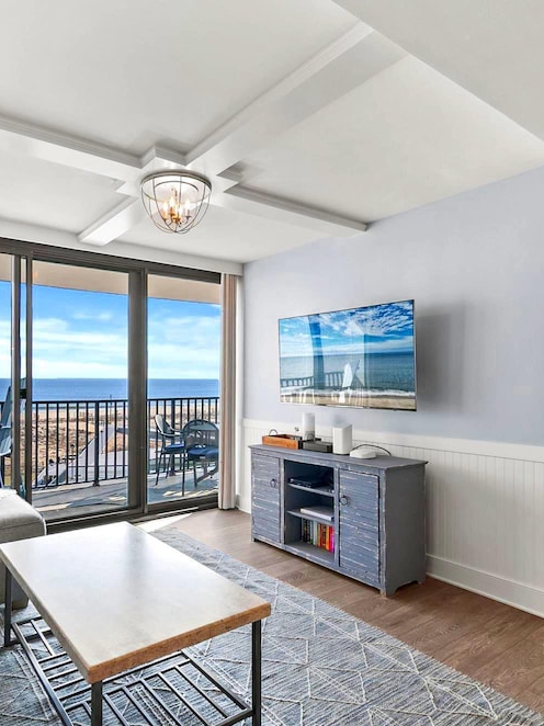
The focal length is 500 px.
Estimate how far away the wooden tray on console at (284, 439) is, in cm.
385.2
